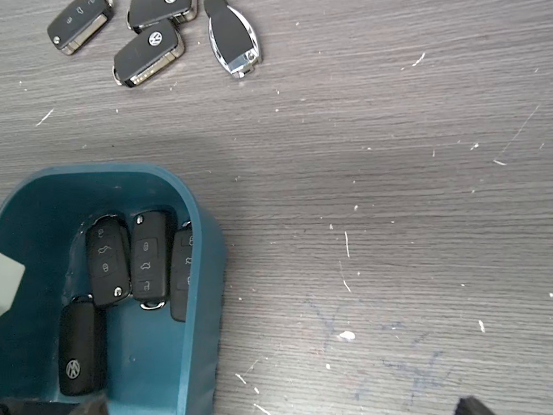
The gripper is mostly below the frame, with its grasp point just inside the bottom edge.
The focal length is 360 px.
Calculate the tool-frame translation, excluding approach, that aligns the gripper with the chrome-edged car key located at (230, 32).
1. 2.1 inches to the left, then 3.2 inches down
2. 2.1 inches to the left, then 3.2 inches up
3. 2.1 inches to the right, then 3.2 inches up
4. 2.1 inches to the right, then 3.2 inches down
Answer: 2. 2.1 inches to the left, then 3.2 inches up
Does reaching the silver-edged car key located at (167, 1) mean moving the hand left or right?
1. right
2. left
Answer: 2. left
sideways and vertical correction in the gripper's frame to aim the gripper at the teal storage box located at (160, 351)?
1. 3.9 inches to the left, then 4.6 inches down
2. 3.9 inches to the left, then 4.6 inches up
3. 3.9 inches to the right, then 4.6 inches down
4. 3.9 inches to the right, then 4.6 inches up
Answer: 1. 3.9 inches to the left, then 4.6 inches down
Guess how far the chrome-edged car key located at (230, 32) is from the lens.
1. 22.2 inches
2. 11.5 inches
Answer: 2. 11.5 inches
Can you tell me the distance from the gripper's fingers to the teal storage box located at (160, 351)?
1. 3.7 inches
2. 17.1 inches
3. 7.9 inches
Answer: 3. 7.9 inches
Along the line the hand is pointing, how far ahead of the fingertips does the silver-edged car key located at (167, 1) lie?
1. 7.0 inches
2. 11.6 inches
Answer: 2. 11.6 inches
